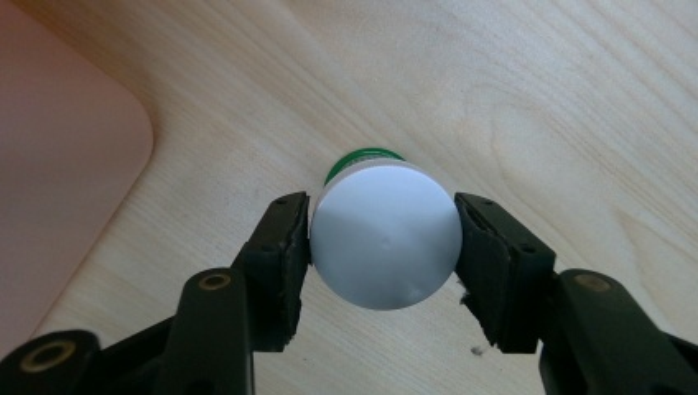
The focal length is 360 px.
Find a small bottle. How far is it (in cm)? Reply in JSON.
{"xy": [386, 234], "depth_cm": 8.5}
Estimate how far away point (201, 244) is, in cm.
15.1
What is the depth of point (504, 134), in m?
0.14
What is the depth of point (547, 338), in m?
0.07
